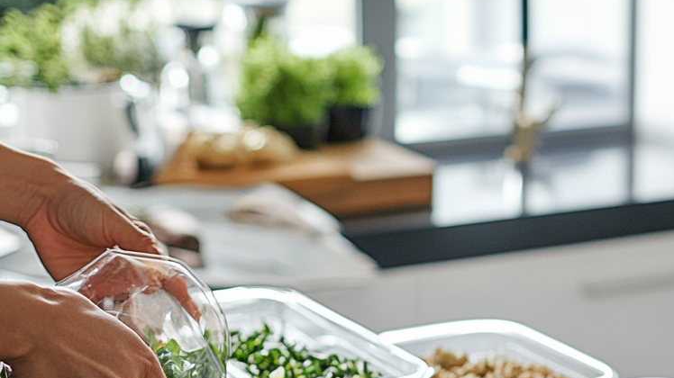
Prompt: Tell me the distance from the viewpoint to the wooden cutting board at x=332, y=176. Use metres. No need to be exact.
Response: 2.1

